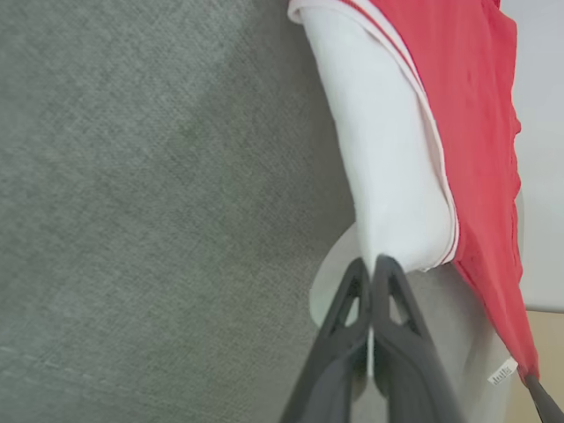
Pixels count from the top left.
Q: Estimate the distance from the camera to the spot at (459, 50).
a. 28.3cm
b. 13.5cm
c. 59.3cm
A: a
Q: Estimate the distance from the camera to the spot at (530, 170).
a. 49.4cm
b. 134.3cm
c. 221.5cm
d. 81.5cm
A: d
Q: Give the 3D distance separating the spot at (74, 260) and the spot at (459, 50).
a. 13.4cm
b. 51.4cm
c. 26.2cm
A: c
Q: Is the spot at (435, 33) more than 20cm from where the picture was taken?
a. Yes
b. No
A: a
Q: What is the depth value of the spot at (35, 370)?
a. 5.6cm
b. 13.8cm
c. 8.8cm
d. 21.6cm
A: b
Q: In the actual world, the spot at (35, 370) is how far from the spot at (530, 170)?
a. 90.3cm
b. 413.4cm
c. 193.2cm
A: a
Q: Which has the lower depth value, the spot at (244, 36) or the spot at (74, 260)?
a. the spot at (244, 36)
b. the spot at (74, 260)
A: b
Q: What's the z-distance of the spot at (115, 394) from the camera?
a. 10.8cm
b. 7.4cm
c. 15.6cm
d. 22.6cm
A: c
